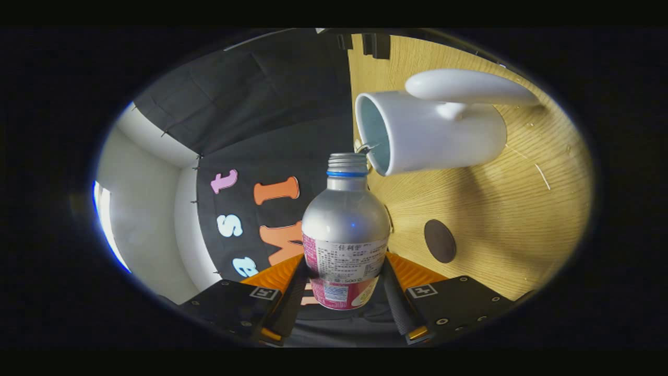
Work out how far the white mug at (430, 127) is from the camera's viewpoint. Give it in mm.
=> roughly 83mm
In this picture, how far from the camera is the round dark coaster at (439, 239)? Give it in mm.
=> roughly 225mm
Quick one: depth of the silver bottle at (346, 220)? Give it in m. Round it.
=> roughly 0.10m
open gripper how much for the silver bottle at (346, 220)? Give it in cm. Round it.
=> roughly 6cm
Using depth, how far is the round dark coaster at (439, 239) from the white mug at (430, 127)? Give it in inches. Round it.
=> roughly 9in
